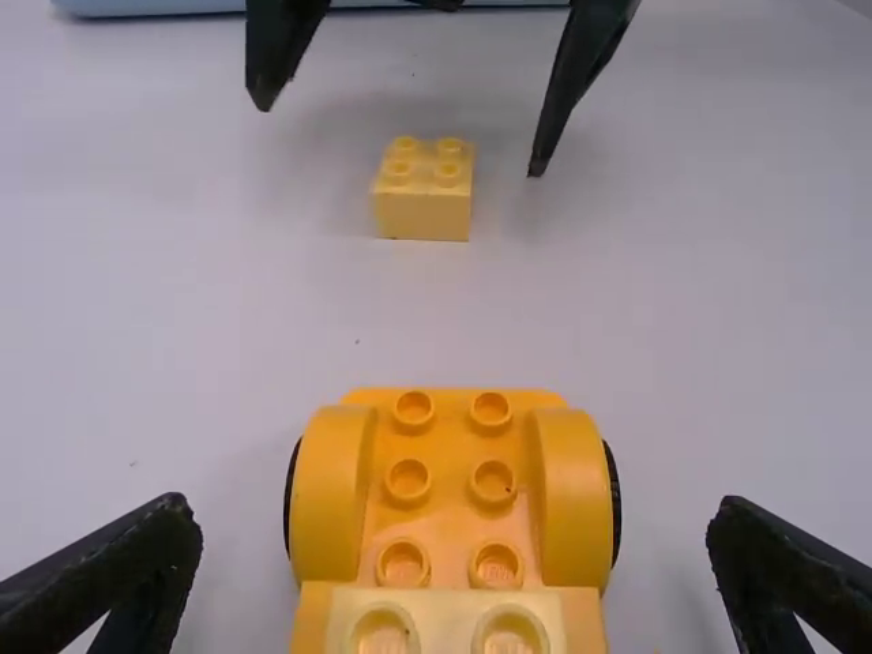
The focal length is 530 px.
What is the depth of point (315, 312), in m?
0.163
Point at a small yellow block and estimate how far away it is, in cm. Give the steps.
Position in the image: (423, 187)
Opposite edges: (372, 186), (470, 190)
Apparent size = √((470 − 372)² + (190 − 186)²) = 98 px
Actual size ≈ 3.2 cm
Distance = focal length × actual size / apparent size = 530 × 3.2 / 98 = 17.3 cm
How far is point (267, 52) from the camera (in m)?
0.157
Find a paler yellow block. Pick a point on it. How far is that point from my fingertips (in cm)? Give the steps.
Where the fingertips would meet: pixel (450, 525), depth ≈ 9.5 cm
Paler yellow block: pixel (341, 619), depth ≈ 7.0 cm
Ahead = object depth − fingertip depth = 7.0 − 9.5 = -2.5 cm
Right of the fingertips ≈ -1.5 cm
Down from the fingertips ≈ 0.4 cm
Straight-line distance = √(ahead² + right² + down²) = √((-2.5)² + (-1.5)² + 0.4²) = 2.9 cm
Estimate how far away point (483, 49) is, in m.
0.304
